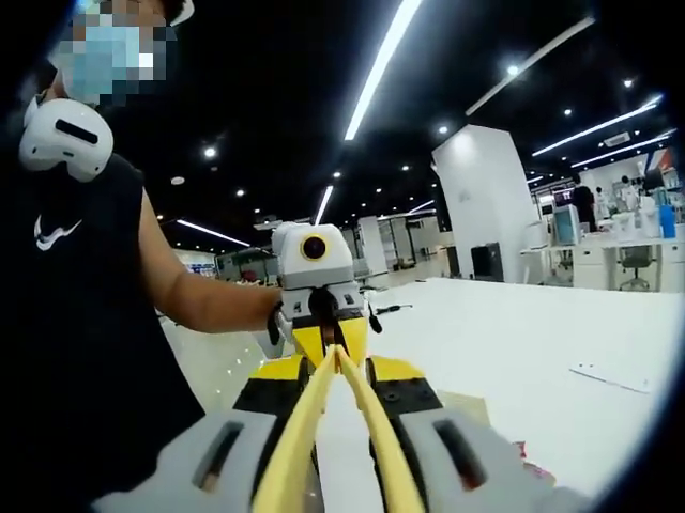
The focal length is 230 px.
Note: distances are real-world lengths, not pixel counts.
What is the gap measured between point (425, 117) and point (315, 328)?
327.6 centimetres

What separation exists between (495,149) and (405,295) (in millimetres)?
2667

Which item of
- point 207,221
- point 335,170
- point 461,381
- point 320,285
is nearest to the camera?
point 320,285

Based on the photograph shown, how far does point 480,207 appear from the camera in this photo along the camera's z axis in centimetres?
260.8

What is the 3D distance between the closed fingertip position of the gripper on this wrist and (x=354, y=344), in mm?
24

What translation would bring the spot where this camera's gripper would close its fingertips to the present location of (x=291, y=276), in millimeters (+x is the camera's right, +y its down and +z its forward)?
(-60, -38, 103)

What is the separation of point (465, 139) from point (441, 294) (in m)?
2.537

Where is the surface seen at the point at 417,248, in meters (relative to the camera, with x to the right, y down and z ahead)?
(2.003, -0.279, 5.473)

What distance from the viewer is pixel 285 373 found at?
0.088m

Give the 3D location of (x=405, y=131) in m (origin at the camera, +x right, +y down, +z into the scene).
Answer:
(0.972, -1.872, 2.830)

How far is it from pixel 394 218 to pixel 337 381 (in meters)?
5.349

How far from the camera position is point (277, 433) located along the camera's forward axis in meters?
0.052

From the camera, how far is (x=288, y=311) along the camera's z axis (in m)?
0.194

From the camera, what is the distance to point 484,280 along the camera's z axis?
8.054 ft

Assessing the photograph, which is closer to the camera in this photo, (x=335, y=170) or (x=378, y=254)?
(x=335, y=170)

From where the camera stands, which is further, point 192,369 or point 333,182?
point 333,182

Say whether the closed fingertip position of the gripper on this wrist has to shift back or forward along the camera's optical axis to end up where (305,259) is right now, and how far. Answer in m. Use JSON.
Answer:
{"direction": "forward", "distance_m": 0.101}

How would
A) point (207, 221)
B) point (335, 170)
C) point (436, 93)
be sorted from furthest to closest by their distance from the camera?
point (207, 221)
point (335, 170)
point (436, 93)

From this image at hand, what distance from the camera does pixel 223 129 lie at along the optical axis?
2.156 meters

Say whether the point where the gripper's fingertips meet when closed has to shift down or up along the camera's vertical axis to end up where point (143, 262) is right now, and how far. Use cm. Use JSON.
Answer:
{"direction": "up", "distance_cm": 5.1}

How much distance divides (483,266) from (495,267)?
0.164m

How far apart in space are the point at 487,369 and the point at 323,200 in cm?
479.0

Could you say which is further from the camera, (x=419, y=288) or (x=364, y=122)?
(x=364, y=122)

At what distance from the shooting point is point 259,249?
216.76 inches

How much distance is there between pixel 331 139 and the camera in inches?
113.67

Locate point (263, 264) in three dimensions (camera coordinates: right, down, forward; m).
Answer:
(-1.969, 0.132, 5.725)

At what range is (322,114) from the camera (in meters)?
2.325
